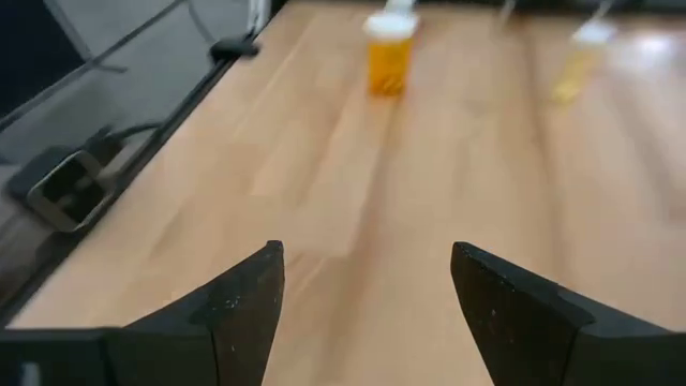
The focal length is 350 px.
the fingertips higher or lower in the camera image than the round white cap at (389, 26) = lower
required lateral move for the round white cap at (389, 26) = right
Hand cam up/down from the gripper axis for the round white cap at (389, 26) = up
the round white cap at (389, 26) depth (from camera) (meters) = 0.306
